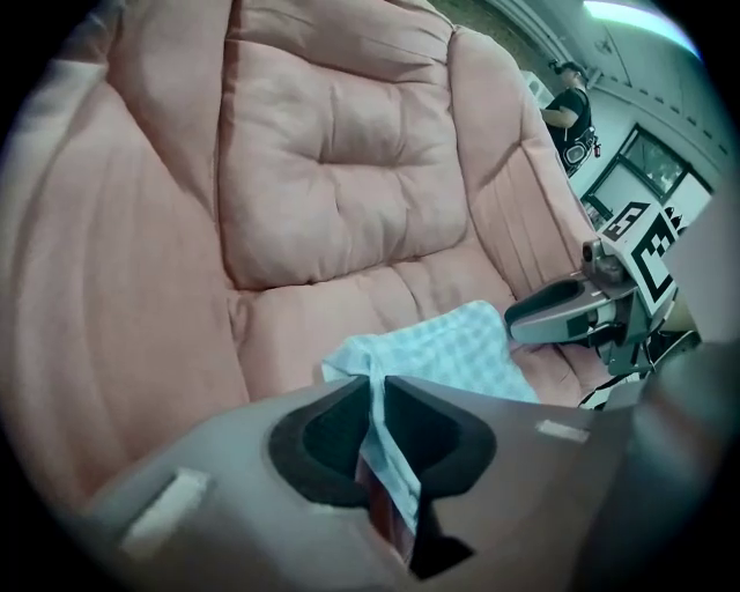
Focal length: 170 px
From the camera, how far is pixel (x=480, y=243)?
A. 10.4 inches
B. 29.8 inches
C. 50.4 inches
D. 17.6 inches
A

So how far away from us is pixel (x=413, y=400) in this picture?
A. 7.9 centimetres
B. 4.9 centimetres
A

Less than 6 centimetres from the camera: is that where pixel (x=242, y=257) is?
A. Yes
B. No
B

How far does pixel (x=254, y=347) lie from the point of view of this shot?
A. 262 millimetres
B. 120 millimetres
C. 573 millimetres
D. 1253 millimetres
B

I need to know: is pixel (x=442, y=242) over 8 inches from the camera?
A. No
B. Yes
B

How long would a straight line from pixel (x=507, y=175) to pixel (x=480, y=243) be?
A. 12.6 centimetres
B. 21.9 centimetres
A

